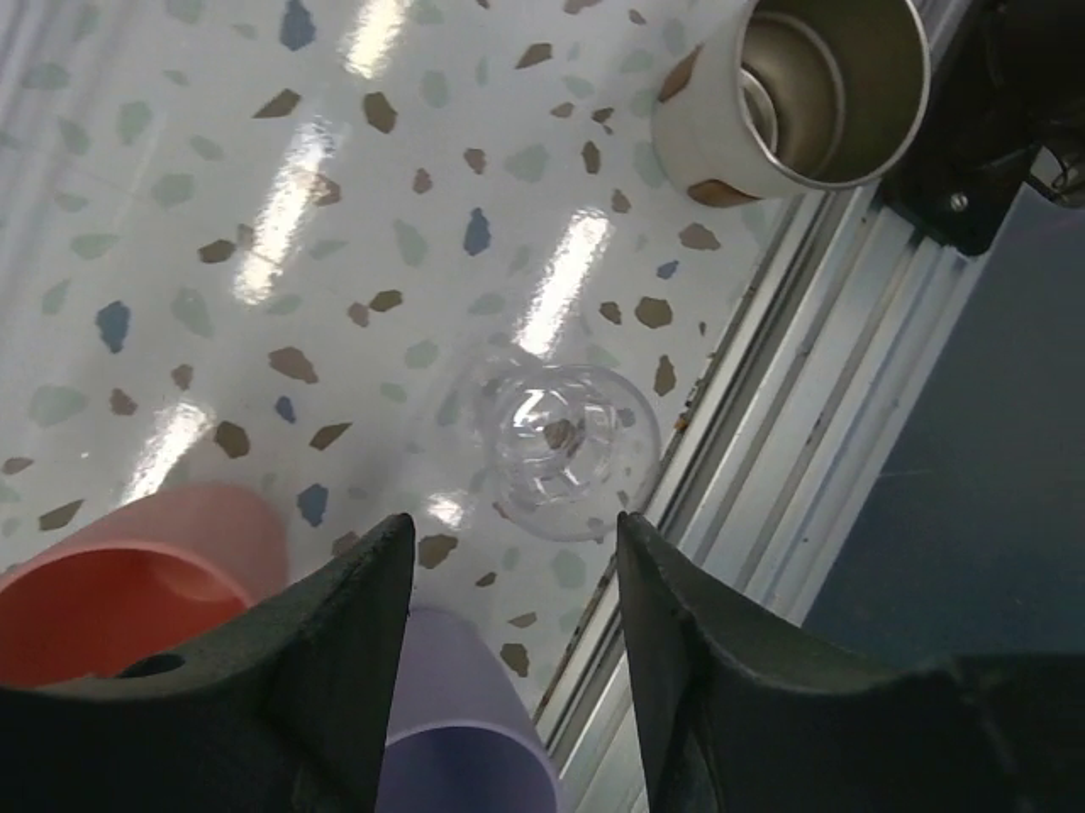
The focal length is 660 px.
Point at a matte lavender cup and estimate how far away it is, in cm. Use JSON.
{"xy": [465, 752], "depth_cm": 26.3}
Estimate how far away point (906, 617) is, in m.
0.372
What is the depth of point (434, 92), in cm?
26.9
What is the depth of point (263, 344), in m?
0.267
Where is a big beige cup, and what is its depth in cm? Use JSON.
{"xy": [801, 97], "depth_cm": 28.4}
